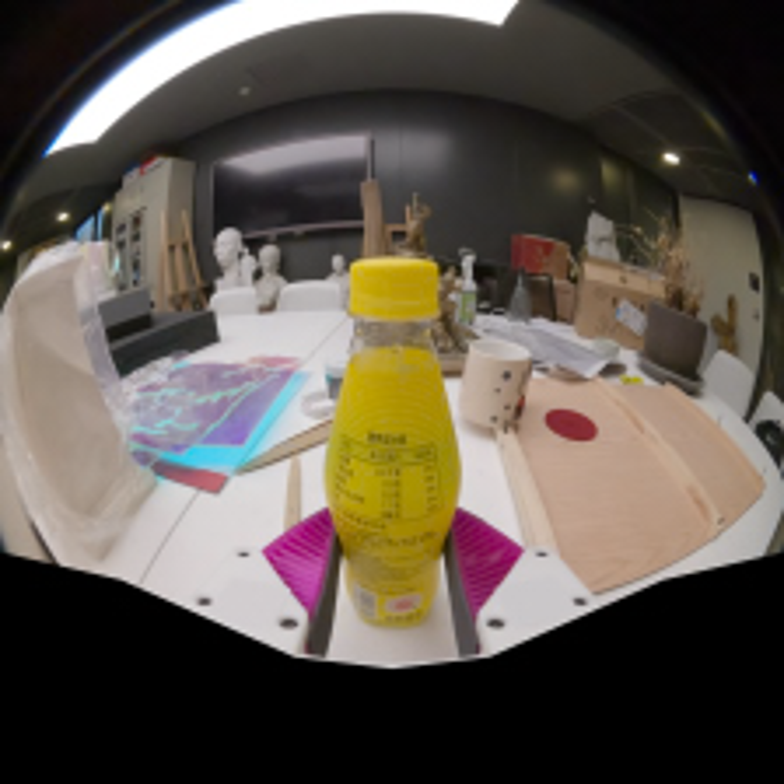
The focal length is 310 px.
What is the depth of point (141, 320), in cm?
64.7
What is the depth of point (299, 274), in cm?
245.9
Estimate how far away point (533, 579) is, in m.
0.08
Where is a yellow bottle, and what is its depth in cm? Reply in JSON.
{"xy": [393, 460], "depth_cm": 10.1}
